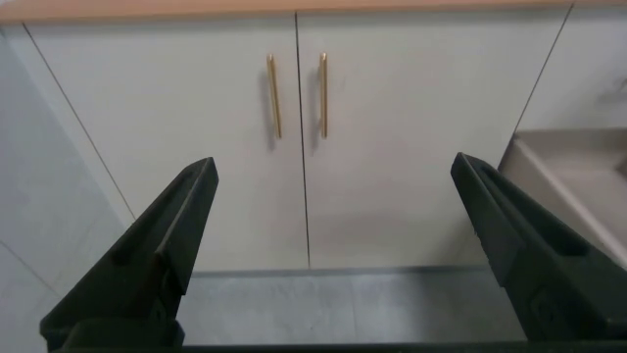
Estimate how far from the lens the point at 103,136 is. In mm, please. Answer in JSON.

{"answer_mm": 583}

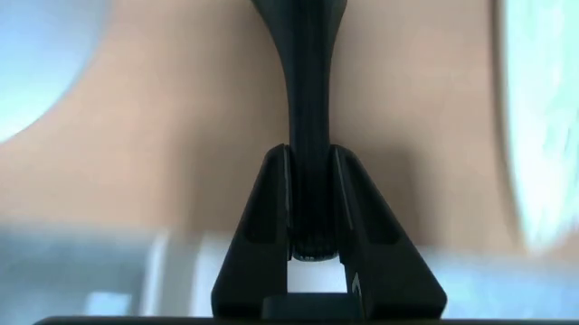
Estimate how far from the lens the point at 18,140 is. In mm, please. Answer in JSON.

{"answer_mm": 145}

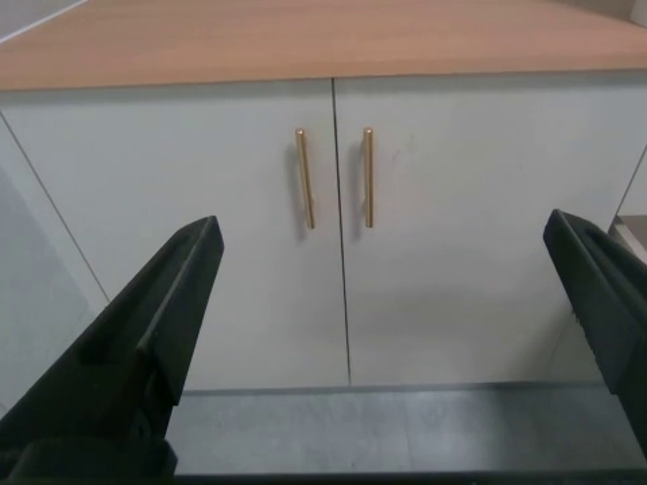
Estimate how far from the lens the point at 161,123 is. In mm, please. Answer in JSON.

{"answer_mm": 533}

